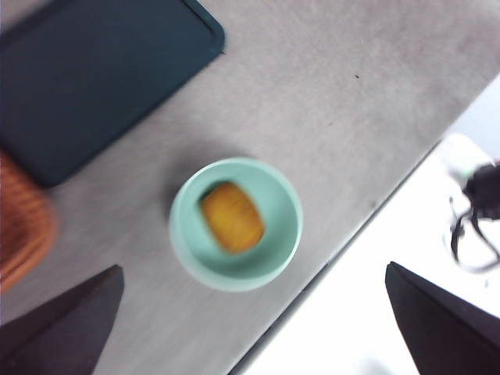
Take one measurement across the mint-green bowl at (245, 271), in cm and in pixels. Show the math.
Real size ≈ 12.7 cm
Edge pixels: (235, 158), (235, 291)
Size in pixels = 291 − 158 = 133 px
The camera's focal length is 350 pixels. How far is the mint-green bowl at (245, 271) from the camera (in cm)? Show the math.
Depth = focal length × real size ÷ size in pixels = 350 × 12.7 ÷ 133 = 33.4 cm
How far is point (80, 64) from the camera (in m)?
0.384
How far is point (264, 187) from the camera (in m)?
0.365
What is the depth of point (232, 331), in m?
0.360
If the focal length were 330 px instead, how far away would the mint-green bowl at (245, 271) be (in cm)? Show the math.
Depth = focal length × real size ÷ size in pixels = 330 × 12.7 ÷ 133 = 31.5 cm
